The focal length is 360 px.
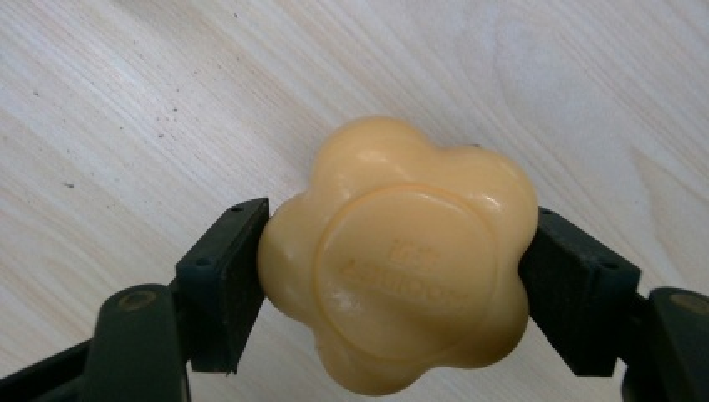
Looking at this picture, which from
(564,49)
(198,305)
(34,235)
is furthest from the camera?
(34,235)

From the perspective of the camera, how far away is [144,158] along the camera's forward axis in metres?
0.15

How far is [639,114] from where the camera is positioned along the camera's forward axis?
0.13 m

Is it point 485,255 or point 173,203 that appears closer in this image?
point 485,255

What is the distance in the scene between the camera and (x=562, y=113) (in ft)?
0.44

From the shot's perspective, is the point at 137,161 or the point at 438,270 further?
the point at 137,161

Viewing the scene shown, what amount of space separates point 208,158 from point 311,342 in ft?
0.29

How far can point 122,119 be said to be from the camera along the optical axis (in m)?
0.14

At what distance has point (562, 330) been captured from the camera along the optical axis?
0.237ft

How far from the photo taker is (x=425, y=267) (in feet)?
0.23

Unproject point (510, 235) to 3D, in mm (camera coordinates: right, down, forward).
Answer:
(32, 7, 75)

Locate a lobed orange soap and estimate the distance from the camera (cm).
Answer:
(400,252), 7.0 cm

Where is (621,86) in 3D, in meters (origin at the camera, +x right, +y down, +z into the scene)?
(0.098, -0.042, 0.133)

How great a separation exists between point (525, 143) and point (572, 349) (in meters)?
0.09

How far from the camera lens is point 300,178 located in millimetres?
145

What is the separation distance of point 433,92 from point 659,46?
8.1cm

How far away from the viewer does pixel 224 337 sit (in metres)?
0.07

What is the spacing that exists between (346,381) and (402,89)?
0.333ft
